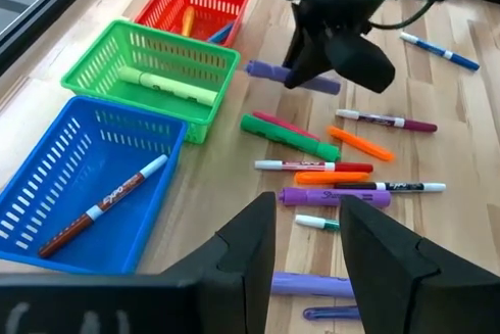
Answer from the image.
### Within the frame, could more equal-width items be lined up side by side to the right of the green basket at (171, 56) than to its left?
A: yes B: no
A

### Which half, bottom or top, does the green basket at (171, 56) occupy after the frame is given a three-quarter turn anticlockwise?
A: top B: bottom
A

